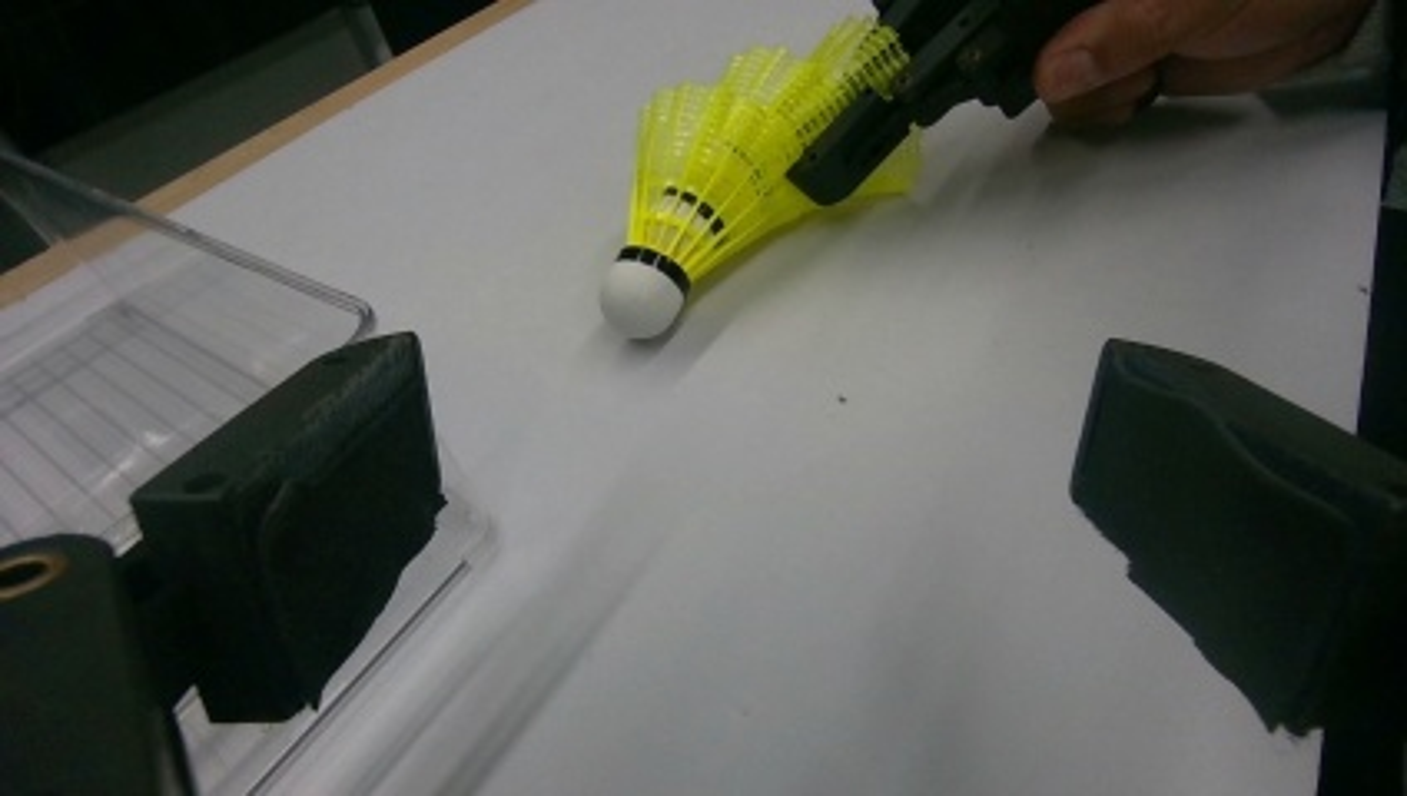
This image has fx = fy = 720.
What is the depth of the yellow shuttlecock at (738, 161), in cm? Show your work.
True span ≈ 6.1 cm
Edge pixels: (678, 86), (786, 220)
Apparent span = √((786 - 678)² + (220 - 86)²) = 172 px
Depth = focal length · true span / apparent span = 720 · 6.1 / 172 = 25.5 cm
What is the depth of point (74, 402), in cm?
27.5
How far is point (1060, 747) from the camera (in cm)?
14.2
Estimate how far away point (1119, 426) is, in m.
0.083
